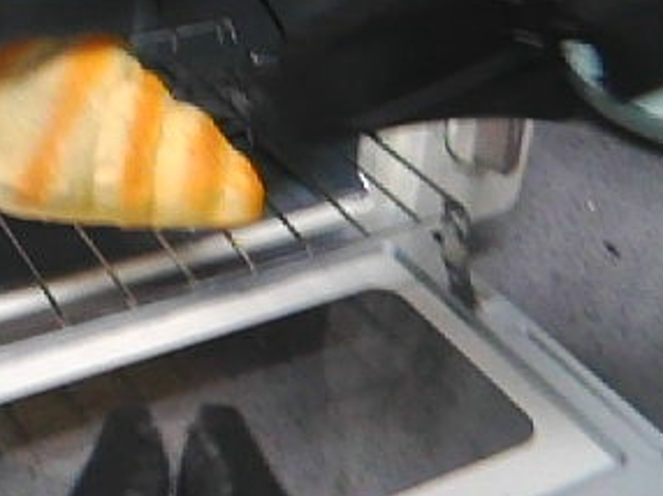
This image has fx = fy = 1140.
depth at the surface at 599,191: 0.60m.
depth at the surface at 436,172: 0.47m.
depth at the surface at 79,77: 0.37m.
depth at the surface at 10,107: 0.36m.
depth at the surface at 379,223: 0.47m.
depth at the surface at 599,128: 0.66m.
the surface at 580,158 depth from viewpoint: 0.63m.
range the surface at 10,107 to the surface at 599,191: 0.34m.
